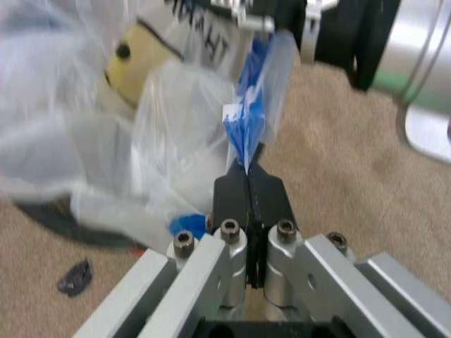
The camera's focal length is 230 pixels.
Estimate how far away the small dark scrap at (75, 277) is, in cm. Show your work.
Physical span: about 4.5 cm
Opposite edges: (69, 270), (85, 287)
Span in the image = sqrt((85 - 69)^2 + (287 - 270)^2) = 23 px
Distance = focal length * physical span / span in the image = 230 * 4.5 / 23 = 45.0 cm
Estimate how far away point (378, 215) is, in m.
0.60
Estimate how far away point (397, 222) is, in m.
0.60
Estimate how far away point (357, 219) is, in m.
0.59
